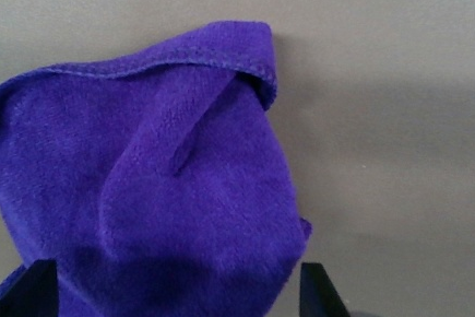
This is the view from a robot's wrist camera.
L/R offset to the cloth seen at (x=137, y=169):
1.5 centimetres to the left
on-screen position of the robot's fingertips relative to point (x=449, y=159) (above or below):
below
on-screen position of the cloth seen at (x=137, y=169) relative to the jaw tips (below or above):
above
